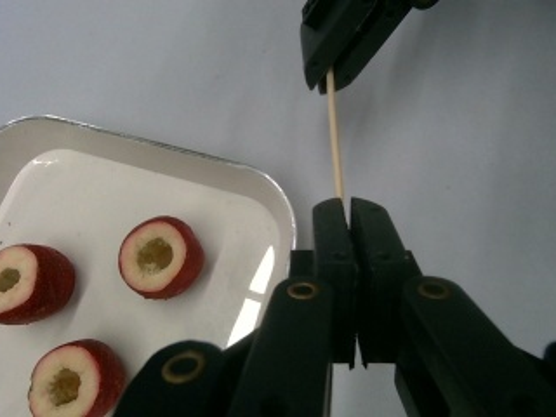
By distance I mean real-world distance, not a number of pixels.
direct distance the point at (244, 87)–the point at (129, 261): 0.095 meters
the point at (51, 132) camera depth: 0.180 meters
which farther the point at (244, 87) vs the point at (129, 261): the point at (244, 87)
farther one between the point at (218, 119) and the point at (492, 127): the point at (218, 119)
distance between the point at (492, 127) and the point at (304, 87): 0.086 meters
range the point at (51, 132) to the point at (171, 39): 0.075 meters
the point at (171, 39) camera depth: 0.200 meters
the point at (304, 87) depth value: 0.177 meters
